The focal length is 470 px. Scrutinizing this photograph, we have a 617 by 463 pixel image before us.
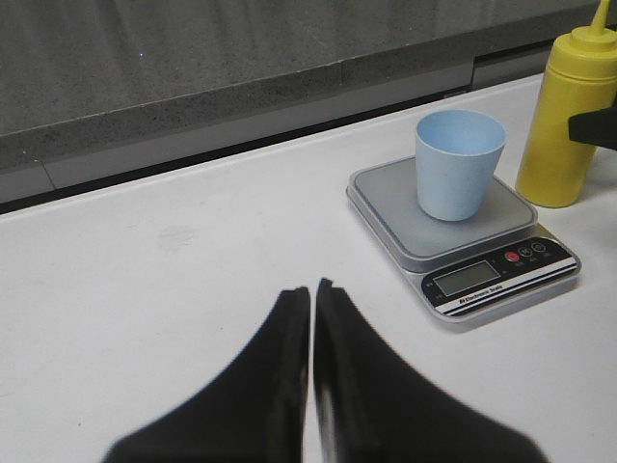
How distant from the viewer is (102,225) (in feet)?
1.75

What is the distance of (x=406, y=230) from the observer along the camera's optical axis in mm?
441

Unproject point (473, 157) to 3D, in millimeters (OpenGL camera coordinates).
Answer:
(132, 42, -381)

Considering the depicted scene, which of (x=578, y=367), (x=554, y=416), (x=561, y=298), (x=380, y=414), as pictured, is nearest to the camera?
(x=380, y=414)

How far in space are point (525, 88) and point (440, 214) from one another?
1.246 feet

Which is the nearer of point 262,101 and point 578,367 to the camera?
point 578,367

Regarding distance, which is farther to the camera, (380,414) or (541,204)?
(541,204)

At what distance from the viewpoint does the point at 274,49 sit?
64.2 cm

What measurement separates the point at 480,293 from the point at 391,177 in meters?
0.16

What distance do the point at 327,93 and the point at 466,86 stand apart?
0.23m

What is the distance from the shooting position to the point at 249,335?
1.337 feet

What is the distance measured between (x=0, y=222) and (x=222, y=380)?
1.901 ft

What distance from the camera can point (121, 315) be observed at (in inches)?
17.03

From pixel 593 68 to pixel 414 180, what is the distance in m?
0.18

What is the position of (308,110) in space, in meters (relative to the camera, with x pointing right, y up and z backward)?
(0.000, 0.134, -0.637)

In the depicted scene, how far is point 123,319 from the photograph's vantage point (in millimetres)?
429

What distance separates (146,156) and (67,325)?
0.24 m

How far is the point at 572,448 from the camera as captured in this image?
1.053ft

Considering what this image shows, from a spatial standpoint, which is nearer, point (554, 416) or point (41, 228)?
point (554, 416)

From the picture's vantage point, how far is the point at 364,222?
505mm

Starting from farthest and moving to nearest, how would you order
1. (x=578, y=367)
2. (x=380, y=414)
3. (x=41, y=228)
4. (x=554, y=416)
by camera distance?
(x=41, y=228), (x=578, y=367), (x=554, y=416), (x=380, y=414)

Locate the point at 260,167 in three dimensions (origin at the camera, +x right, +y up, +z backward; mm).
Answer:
(-62, 54, -600)

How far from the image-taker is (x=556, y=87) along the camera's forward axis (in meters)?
0.43
